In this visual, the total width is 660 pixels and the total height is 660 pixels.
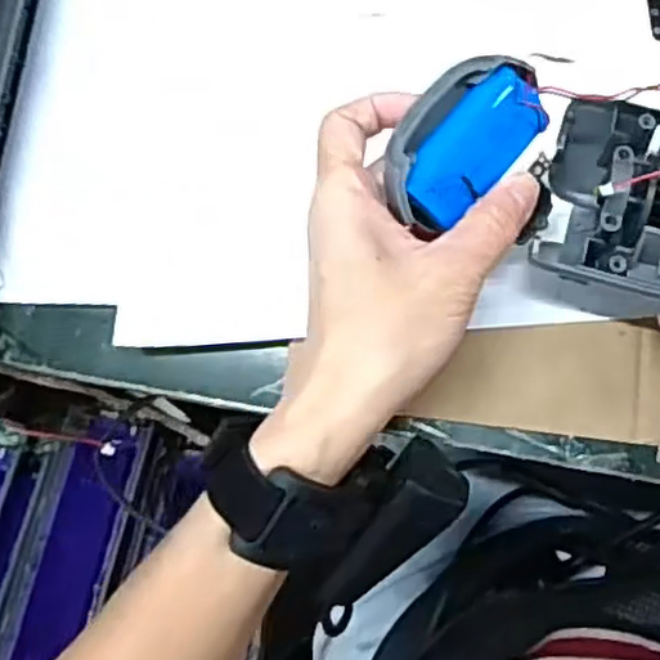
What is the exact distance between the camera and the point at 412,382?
0.972ft

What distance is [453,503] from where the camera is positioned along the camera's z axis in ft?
1.091

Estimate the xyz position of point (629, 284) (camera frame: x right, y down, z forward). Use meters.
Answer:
(0.122, -0.018, 0.314)

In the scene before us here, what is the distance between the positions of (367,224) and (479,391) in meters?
0.119

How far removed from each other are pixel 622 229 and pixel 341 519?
0.526 ft

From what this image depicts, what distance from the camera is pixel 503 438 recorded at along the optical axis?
0.377 m

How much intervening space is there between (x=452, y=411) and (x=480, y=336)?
0.036 meters

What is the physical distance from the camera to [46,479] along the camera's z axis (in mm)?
758

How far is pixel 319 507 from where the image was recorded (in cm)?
31.3

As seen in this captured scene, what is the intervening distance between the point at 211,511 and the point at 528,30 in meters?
0.270

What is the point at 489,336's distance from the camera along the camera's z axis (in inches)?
14.99

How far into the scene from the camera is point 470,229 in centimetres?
30.3

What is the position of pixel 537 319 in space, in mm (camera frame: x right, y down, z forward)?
(98, -5, 373)

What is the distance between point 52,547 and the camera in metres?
0.758

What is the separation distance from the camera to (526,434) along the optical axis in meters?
0.376

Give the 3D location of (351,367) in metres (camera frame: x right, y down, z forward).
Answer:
(0.010, 0.012, 0.296)
